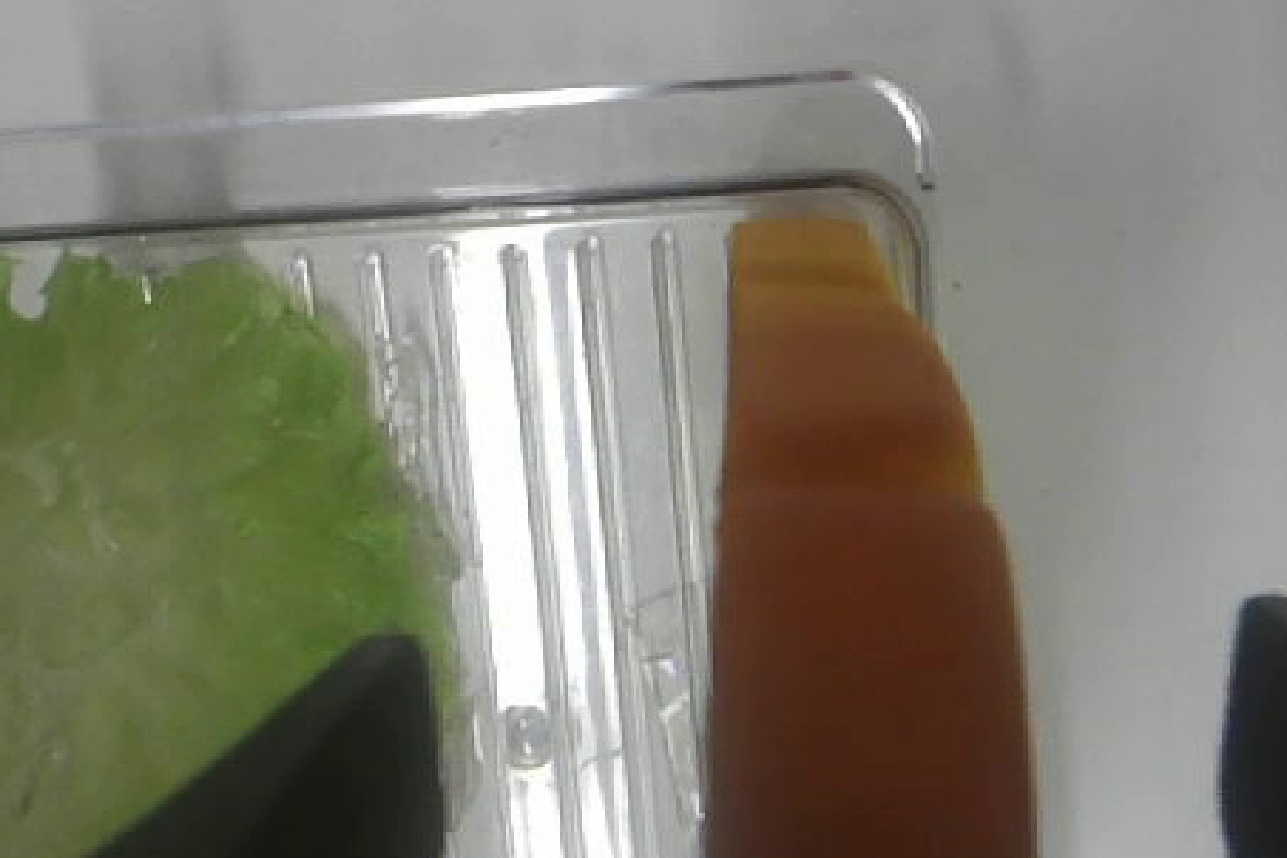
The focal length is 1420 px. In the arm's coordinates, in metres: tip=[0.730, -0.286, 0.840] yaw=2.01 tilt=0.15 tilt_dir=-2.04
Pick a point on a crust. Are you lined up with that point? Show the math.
Crust: at (850, 714)
Where the gripper would land: (851, 399)
Error right in the picture ≈ 0.004 m
Error up in the picture ≈ 0.019 m, after correcting for the viewing angle (in raw pixels, the point is below the landing spot)
Picture right, in the arm's axes = (cos(yaw), sin(yaw)) = (cos(2.01), sin(2.01)) = (-0.425, 0.905)
Picture up, in the arm's axes = (-sin(yaw), cos(yaw)) = (-0.905, -0.425)
Move = error right · picture right + error up · picture up = 0.004 · (-0.425, 0.905) + 0.019 · (-0.905, -0.425) = (-0.019, -0.004) m
Goal = tip + move = (0.730, -0.286) + (-0.019, -0.004) = (0.711, -0.290) m
Length of the move = √((-0.019)² + (-0.004)²) = 0.019 m
Lined up (within 0.02 m)? 0.019 < 0.02, so yes
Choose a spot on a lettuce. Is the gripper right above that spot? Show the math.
Lettuce: at (126, 572)
Where the gripper would land: (851, 399)
Error right in the picture ≈ -0.097 m
Error up in the picture ≈ -0.018 m
Picture right, in the arm's axes = (cos(yaw), sin(yaw)) = (cos(2.01), sin(2.01)) = (-0.425, 0.905)
Picture up, in the arm's axes = (-sin(yaw), cos(yaw)) = (-0.905, -0.425)
Move = error right · picture right + error up · picture up = -0.097 · (-0.425, 0.905) + (-0.018) · (-0.905, -0.425) = (0.058, -0.080) m
Goal = tip + move = (0.730, -0.286) + (0.058, -0.080) = (0.788, -0.366) m
Length of the move = √(0.058² + (-0.080)²) = 0.099 m
Lined up (within 0.02 m)? 0.099 ≥ 0.02, so no
